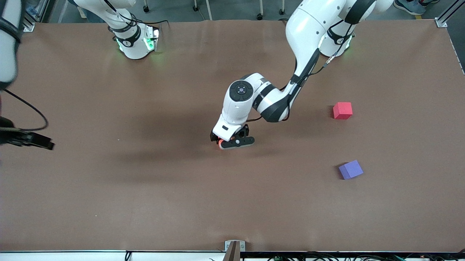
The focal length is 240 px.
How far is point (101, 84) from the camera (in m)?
1.243
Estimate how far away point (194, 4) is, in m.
2.444
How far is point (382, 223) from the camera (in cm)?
98.7
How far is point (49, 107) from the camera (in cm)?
119.7
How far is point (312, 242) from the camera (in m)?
0.960
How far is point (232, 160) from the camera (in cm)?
109.0
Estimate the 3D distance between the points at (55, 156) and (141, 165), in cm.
40.6
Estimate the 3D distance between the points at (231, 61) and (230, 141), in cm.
61.1
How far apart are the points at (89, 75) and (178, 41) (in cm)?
50.6
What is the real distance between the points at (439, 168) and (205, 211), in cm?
104.1
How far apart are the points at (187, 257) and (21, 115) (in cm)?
106.0
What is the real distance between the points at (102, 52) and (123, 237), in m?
0.971
